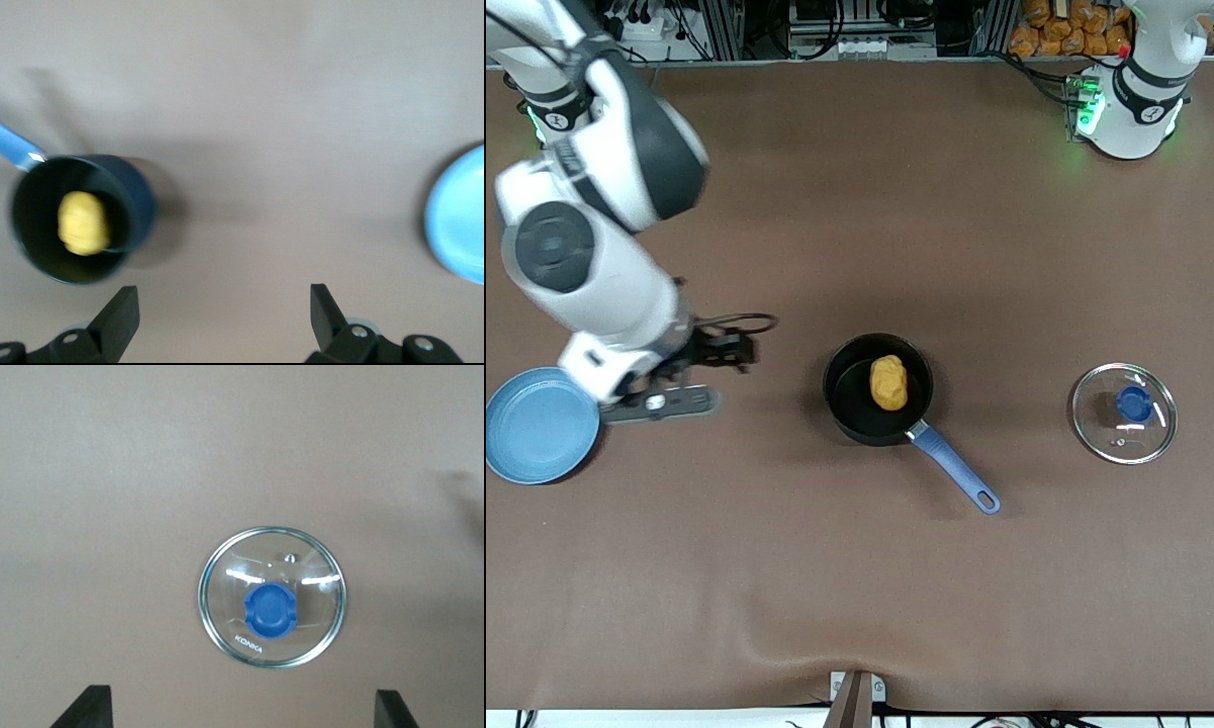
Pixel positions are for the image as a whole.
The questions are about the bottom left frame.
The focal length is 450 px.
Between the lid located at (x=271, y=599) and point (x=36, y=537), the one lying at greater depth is point (x=36, y=537).
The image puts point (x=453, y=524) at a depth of 503 mm.
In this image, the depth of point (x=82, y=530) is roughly 542 mm.
